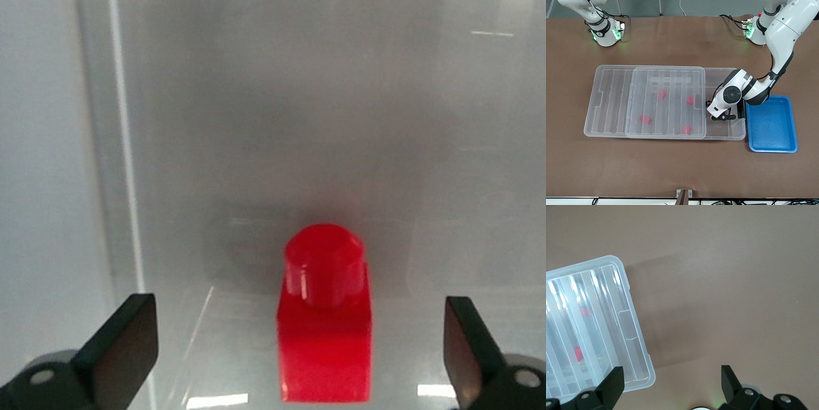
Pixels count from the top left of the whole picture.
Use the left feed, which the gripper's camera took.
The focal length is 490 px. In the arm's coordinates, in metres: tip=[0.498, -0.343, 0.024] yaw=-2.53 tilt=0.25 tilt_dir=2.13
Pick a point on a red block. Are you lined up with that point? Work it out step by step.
Red block: at (324, 318)
Where the gripper would land: (300, 325)
Error right in the picture ≈ 0.008 m
Error up in the picture ≈ 0.008 m
Picture right, in the arm's axes = (cos(yaw), sin(yaw)) = (cos(-2.53), sin(-2.53)) = (-0.819, -0.574)
Picture up, in the arm's axes = (-sin(yaw), cos(yaw)) = (0.574, -0.819)
Move = error right × picture right + error up × picture up = 0.008 × (-0.819, -0.574) + 0.008 × (0.574, -0.819) = (-0.002, -0.011) m
New position = tip + move = (0.498, -0.343) + (-0.002, -0.011) = (0.496, -0.354) m
Distance to move = √((-0.002)² + (-0.011)²) = 0.011 m
Lined up (within 0.02 m)? 0.011 < 0.02, so yes
